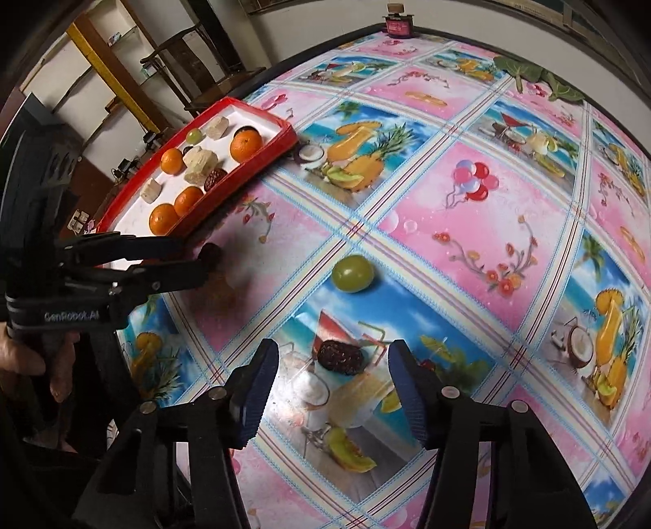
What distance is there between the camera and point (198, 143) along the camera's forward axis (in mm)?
295

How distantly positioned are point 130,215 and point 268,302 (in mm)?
302

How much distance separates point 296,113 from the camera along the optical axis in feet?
0.86

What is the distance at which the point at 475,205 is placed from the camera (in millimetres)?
165

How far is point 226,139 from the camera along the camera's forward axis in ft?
0.89

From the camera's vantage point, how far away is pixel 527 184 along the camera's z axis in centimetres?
15.8

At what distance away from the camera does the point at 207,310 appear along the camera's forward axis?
187 millimetres

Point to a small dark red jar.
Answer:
[399,25]

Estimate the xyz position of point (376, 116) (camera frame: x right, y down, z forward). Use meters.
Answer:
(0.048, -0.174, 0.225)

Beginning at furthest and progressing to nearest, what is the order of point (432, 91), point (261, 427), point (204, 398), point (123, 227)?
point (123, 227) → point (432, 91) → point (261, 427) → point (204, 398)

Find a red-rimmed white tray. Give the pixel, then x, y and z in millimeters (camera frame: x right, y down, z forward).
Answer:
(268, 156), at (-60, -115, 211)

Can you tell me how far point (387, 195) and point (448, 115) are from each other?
0.14 m

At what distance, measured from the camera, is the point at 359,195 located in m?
0.19

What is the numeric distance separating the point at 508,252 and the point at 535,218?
47 millimetres

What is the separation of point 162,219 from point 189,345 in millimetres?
129

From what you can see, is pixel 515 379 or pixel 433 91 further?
pixel 433 91

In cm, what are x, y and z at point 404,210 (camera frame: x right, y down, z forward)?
(5.4, -5.2, 17.7)

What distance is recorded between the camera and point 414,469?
0.377 ft

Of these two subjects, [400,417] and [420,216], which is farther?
[420,216]

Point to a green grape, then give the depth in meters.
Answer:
[352, 274], 0.149 meters
